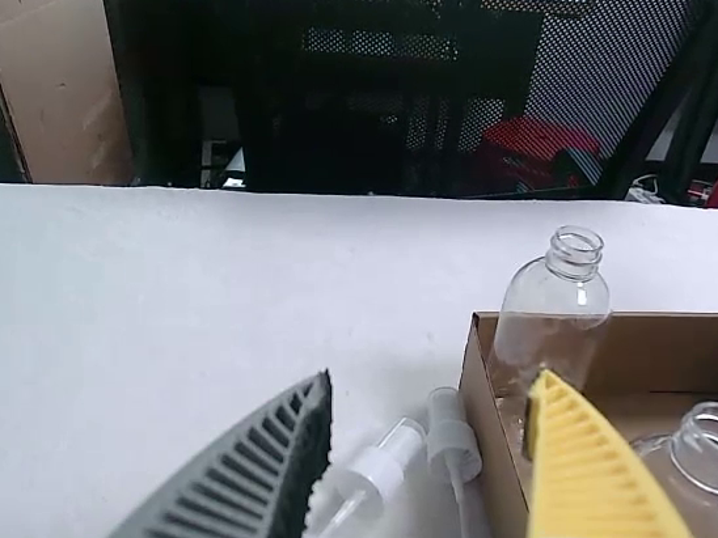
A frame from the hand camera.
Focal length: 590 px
need distance the point at (x=554, y=187) to the point at (x=91, y=481)
I need it in centimeters. Roughly is fine. -> Approx. 68 centimetres
When you look at this picture and think about how far things are from the camera, which would you say is nearer, the point at (x=300, y=295) or the point at (x=583, y=35)? -> The point at (x=300, y=295)
closest to cam between the point at (x=81, y=245) and the point at (x=554, y=187)? -> The point at (x=81, y=245)
Depth to the point at (x=667, y=327), please. I need it in centimeters. Roughly is fine. -> Approx. 31 centimetres
For this photo, is the point at (x=208, y=202) or the point at (x=91, y=481) closer to the camera? -> The point at (x=91, y=481)
Please give distance of the point at (x=583, y=35) from the point at (x=300, y=295). I need it in centimeters. Roughly is fine. -> Approx. 47 centimetres
I want to know how far the point at (x=208, y=202) is from the point at (x=81, y=245). I need it in centimeters. Roughly is fine. -> Approx. 11 centimetres
